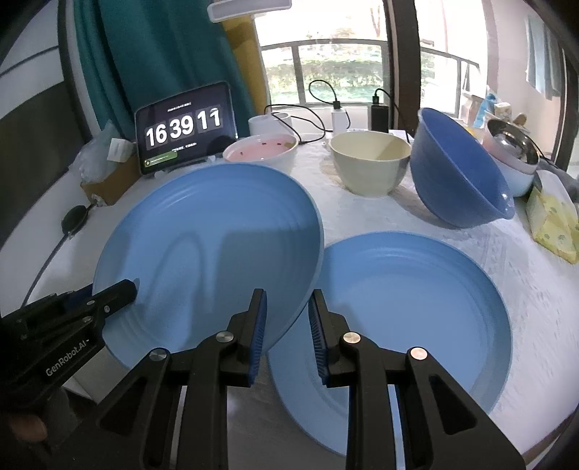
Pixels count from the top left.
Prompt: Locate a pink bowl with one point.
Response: (261, 152)

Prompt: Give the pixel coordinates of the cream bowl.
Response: (371, 161)

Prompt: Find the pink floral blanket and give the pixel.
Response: not in view

